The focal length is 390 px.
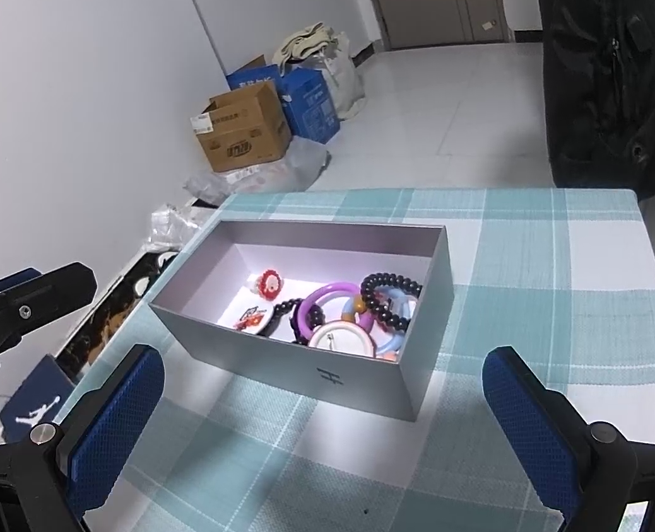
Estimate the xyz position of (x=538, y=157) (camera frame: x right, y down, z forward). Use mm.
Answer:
(649, -323, 1033)

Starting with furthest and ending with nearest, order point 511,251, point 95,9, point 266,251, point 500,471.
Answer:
point 95,9, point 266,251, point 511,251, point 500,471

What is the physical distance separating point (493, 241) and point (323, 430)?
0.619ft

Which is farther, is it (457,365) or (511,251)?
(511,251)

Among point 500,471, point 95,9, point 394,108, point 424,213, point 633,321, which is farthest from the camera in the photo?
point 394,108

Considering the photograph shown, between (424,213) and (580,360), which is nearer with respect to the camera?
(580,360)

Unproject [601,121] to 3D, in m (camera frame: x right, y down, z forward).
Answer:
(0.307, -0.154, 0.332)

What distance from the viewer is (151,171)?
3.722 ft

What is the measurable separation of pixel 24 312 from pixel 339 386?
15.6cm

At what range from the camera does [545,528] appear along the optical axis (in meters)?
0.132

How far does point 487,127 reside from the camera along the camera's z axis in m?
1.243

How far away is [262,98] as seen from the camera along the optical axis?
1.100 meters

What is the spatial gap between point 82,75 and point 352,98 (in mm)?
1134

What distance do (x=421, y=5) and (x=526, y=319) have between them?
2.463 m

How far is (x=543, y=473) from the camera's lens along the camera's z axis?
0.066 meters

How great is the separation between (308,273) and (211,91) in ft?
4.061

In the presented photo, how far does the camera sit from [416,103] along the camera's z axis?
154.7 cm

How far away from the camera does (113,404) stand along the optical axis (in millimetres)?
74

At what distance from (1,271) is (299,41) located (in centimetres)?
130.6

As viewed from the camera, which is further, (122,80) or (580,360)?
(122,80)

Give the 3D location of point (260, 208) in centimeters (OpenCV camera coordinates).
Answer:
(-7.5, -6.4, 42.6)

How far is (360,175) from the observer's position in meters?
1.239

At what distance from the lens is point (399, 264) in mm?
257
